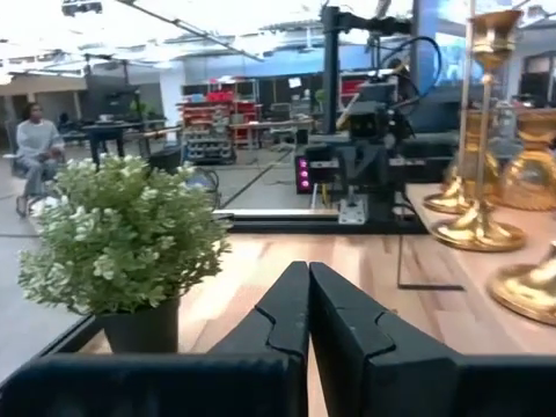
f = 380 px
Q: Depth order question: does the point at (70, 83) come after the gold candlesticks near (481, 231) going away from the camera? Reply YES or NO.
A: YES
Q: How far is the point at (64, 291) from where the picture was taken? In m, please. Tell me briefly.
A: Estimated at 0.289 metres.
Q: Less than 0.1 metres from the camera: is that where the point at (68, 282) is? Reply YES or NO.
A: NO
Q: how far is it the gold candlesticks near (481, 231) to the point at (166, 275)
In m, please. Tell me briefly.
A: 0.252 metres
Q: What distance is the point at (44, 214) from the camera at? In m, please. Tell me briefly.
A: The point at (44, 214) sits about 0.304 metres away.
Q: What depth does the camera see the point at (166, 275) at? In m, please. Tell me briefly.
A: Around 0.309 metres.
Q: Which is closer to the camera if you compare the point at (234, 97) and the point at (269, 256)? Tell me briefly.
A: The point at (269, 256) is in front.
